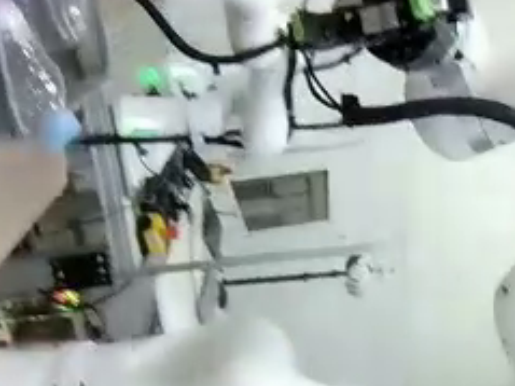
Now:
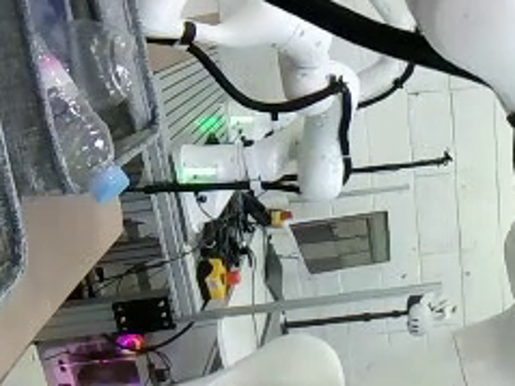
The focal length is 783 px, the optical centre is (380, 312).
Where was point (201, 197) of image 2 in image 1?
[142, 150]
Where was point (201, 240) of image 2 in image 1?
[141, 194]
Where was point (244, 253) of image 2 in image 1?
[183, 208]
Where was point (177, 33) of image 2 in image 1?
out of view
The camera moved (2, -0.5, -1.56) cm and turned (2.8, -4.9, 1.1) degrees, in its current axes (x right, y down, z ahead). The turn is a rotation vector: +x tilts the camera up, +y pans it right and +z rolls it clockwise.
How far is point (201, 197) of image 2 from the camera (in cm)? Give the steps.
In image 1: (142, 150)
Lens distortion: too large to triangulate
Depth by eye ≈ 198.7 cm
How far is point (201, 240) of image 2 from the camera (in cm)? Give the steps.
In image 1: (141, 194)
Lens distortion: too large to triangulate
Depth by eye ≈ 200.7 cm
